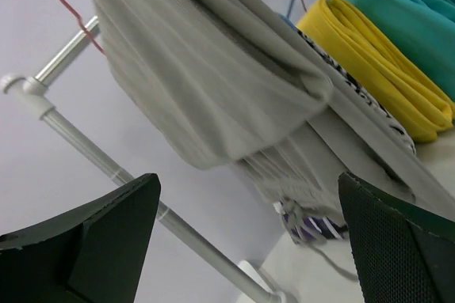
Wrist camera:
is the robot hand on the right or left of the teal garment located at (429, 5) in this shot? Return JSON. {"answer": "left"}
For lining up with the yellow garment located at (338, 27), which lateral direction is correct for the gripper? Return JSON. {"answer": "right"}
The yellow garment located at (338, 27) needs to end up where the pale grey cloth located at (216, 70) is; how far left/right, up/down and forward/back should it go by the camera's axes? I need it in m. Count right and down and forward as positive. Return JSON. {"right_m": -0.132, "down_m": 0.097, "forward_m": -0.190}
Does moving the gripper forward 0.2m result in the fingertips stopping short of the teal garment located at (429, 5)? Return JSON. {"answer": true}
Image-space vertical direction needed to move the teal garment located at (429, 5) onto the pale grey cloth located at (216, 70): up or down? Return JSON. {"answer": "down"}
